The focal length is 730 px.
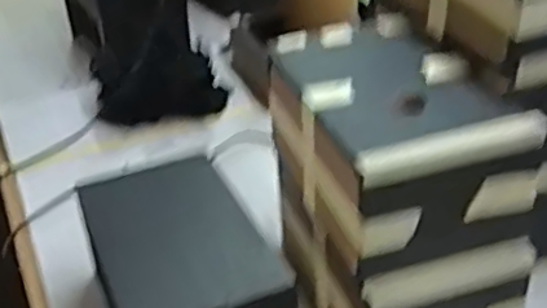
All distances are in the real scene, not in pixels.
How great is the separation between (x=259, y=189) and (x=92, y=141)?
246mm

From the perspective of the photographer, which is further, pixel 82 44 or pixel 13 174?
pixel 82 44

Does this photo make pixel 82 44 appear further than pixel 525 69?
Yes

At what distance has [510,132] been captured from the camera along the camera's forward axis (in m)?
0.498

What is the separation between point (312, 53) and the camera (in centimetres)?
64.4

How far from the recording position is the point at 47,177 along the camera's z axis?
86.4 cm

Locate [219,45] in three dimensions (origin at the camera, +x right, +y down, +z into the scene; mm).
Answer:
(-85, -167, 1133)

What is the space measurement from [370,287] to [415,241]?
1.84 inches

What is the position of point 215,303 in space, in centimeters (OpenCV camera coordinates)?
(-4.3, 11.1, 53.2)

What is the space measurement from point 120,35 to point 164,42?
0.205 feet

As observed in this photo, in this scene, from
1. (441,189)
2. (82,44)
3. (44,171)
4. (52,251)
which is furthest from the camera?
(82,44)

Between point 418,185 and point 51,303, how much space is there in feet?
1.360

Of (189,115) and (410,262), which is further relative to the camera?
(189,115)

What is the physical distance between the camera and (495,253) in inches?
21.70

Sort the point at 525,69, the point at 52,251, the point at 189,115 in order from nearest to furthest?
the point at 525,69, the point at 52,251, the point at 189,115

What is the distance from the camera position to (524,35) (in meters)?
0.542

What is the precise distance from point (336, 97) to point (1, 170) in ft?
1.742

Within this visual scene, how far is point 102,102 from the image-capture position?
3.163 ft

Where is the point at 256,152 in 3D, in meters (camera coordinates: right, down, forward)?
(-0.021, -0.002, 0.880)

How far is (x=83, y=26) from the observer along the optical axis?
1.234m

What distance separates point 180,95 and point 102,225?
0.390 m

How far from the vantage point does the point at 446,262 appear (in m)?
0.542

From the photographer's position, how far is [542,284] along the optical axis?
82.4 cm
